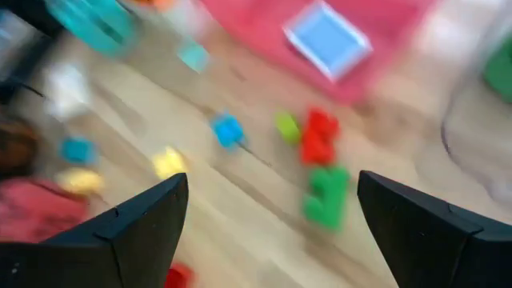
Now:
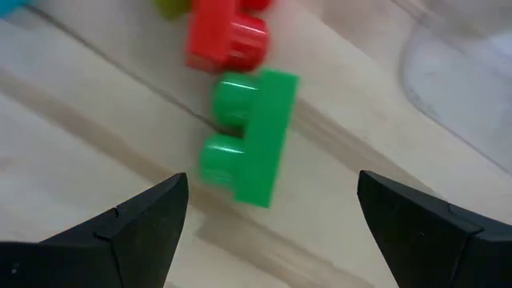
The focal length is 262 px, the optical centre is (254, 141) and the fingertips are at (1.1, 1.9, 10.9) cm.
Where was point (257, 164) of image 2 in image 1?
[329, 209]
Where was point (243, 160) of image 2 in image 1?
[323, 208]
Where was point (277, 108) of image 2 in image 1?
[338, 182]
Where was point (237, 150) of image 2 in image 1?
[320, 204]
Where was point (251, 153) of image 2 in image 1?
[327, 204]
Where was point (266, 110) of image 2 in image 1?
[333, 184]
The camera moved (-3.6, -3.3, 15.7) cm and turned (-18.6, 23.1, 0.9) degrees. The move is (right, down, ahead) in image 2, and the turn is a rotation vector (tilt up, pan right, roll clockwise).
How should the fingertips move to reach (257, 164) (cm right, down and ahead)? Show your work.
In image 1: (329, 209)
Lens distortion: small
Corrected for the turn = (329, 209) rotated by (18.6, -23.1, -0.9) degrees = (220, 120)
Parallax in y = 120 − 164 = -44 px
Pixels from centre = 120 − 141 = -21 px
Depth = (focal length × move down − pixels from centre × move ahead) ÷ parallax = (262 × (-3.3) − (-21) × 15.7) ÷ (-44) = (-864.6 − (-329.7)) ÷ (-44) = -534.9 ÷ (-44) = 12.2 cm
Right of the camera = (x − centre x) × depth ÷ focal length = (257 − 254) × 12.2 ÷ 262 = 0.1 cm
Down from the camera = (y − centre y) × depth ÷ focal length = (164 − 141) × 12.2 ÷ 262 = 1.1 cm
Offset = (right, down, depth) − fingertips = (0.1, 1.1, 12.2) − (1.1, 1.9, 10.9) = (-1.0, -0.8, 1.3) cm
Between the fingers? maybe
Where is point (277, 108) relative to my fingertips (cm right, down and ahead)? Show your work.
In image 1: (338, 182)
Lens distortion: small
Corrected for the turn = (338, 182) rotated by (18.6, -23.1, -0.9) degrees = (229, 95)
Parallax in x = 229 − 277 = -48 px
Pixels from centre = 229 − 254 = -25 px
Depth = (focal length × move right − pixels from centre × move ahead) ÷ parallax = (262 × (-3.6) − (-25) × 15.7) ÷ (-48) = (-943.2 − (-392.5)) ÷ (-48) = -550.7 ÷ (-48) = 11.5 cm
Right of the camera = (x − centre x) × depth ÷ focal length = (277 − 254) × 11.5 ÷ 262 = 1.0 cm
Down from the camera = (y − centre y) × depth ÷ focal length = (108 − 141) × 11.5 ÷ 262 = -1.4 cm
Offset = (right, down, depth) − fingertips = (1.0, -1.4, 11.5) − (1.1, 1.9, 10.9) = (-0.1, -3.3, 0.6) cm
Between the fingers? no
